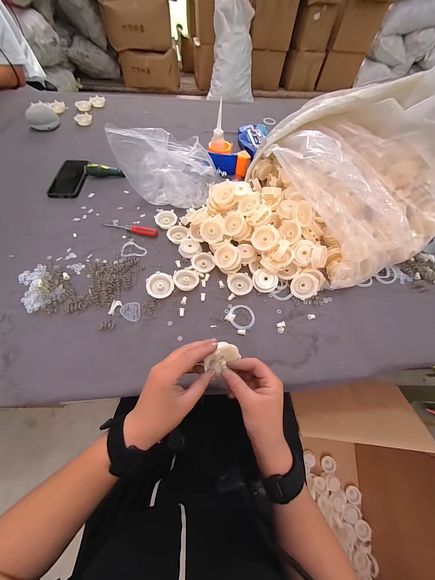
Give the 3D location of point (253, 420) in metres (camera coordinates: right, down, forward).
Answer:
(0.043, 0.158, 0.247)

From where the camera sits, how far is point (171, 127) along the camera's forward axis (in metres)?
0.806

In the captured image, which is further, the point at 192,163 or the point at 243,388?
the point at 192,163

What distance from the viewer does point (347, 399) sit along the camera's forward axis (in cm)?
61.2

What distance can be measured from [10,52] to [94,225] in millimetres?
1018

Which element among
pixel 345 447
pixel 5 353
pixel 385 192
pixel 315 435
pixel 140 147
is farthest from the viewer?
pixel 345 447

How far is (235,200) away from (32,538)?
0.580 metres

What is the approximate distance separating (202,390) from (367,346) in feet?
1.161

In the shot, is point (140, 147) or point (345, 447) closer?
point (140, 147)

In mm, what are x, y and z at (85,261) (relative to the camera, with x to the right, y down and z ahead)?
(-298, -66, 460)

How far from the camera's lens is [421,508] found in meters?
0.575

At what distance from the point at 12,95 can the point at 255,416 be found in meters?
1.432

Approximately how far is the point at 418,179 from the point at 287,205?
29.1cm

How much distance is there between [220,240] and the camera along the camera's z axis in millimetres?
466

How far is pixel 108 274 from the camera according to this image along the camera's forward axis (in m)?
0.435

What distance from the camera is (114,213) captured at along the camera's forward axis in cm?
53.8

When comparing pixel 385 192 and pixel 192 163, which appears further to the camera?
pixel 192 163

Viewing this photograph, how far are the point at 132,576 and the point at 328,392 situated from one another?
22.79 inches

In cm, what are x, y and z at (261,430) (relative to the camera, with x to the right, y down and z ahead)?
(5.3, 16.9, 24.4)

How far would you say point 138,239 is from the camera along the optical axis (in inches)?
19.76

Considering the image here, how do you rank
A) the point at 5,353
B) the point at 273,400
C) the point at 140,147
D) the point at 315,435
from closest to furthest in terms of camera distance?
the point at 273,400, the point at 5,353, the point at 140,147, the point at 315,435

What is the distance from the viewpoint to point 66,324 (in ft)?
1.245

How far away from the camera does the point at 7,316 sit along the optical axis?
390 millimetres
